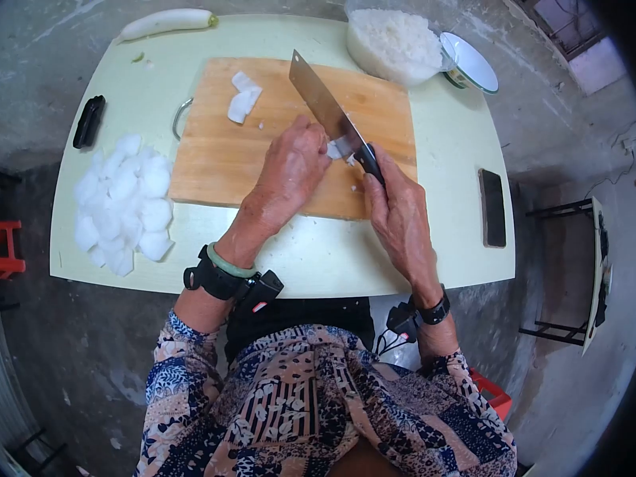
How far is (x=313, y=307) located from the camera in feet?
1.688

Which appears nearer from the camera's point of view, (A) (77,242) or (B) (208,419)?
(B) (208,419)

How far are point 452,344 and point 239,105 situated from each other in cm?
50.0

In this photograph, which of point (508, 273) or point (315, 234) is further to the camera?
point (508, 273)

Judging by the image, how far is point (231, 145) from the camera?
31.4 cm

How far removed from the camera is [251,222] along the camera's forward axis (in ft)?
0.815

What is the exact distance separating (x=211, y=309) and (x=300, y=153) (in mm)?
209

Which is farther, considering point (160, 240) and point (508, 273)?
point (508, 273)

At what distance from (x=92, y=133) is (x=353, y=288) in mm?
524

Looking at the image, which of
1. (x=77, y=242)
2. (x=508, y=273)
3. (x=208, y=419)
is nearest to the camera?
(x=208, y=419)

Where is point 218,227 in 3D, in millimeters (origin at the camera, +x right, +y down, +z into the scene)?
(-138, -15, 322)

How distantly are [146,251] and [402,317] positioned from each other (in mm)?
365

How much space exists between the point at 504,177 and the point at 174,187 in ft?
2.244

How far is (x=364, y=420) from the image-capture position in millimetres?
177

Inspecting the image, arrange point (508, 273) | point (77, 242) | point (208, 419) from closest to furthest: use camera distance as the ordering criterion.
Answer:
1. point (208, 419)
2. point (77, 242)
3. point (508, 273)

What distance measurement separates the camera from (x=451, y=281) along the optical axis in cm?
40.0

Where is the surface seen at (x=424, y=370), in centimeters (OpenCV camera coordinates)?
(17.6, 20.9, 32.7)

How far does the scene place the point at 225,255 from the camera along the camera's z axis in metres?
0.252

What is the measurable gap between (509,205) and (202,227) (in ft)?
2.116

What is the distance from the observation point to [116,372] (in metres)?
0.782

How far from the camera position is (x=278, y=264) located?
0.338 metres

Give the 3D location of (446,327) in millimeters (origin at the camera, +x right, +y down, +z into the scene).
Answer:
(200, 135, 323)

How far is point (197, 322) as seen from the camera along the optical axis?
0.265 meters
